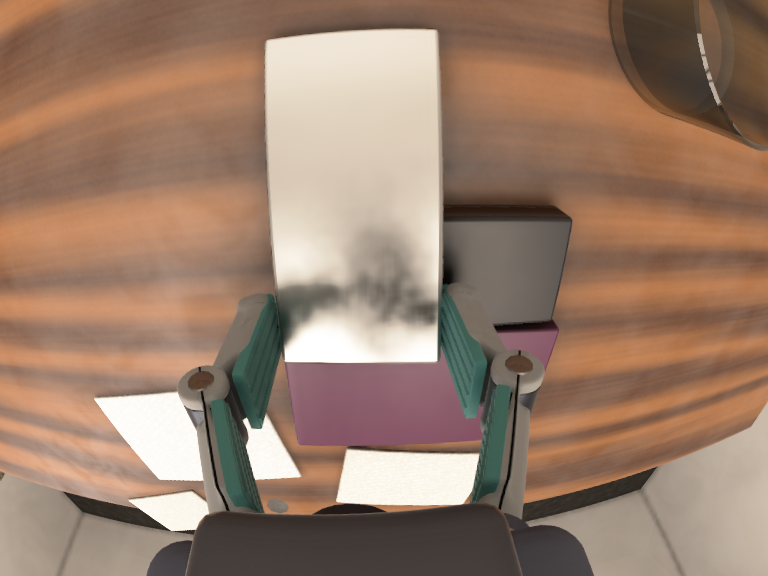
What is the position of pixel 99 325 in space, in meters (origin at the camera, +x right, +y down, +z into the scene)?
(-0.155, 0.020, 0.171)

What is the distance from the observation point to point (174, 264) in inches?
6.23

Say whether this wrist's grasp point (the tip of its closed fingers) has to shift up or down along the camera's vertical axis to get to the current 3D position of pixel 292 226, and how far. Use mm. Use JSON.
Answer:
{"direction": "up", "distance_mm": 37}

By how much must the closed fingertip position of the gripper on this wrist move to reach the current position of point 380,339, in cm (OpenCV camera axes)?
(0.7, 0.2, 0.4)

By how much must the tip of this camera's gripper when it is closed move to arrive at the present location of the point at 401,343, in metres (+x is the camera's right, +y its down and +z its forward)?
(0.015, 0.004, 0.004)

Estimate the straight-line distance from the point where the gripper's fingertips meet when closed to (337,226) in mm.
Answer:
38

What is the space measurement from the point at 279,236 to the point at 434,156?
0.06 metres

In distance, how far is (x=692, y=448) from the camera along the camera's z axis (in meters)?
0.29

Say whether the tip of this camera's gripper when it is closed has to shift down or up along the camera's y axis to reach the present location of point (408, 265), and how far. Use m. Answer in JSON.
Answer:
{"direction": "up", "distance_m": 0.024}

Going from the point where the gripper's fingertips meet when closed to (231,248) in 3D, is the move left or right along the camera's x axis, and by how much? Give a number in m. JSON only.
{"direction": "left", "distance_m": 0.057}

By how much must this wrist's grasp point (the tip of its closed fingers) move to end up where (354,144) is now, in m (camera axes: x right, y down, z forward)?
(-0.001, -0.063, -0.015)

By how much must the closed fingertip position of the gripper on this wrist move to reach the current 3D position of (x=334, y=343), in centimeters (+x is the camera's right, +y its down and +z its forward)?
(-0.9, 0.4, 0.5)

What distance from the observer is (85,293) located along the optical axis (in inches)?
6.36

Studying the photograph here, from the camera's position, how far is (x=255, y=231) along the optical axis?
0.15 m

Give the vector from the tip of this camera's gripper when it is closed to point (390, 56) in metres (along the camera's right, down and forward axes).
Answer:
(0.011, -0.092, -0.024)

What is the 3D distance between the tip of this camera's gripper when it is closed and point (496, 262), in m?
0.06

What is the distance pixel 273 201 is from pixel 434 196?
54 millimetres

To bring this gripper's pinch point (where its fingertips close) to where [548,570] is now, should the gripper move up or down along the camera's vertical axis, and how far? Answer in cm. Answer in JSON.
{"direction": "down", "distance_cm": 2.4}

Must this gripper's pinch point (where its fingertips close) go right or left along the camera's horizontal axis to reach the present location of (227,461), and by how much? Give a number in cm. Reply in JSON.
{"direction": "left", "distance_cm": 2.6}

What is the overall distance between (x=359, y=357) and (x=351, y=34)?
0.374 feet
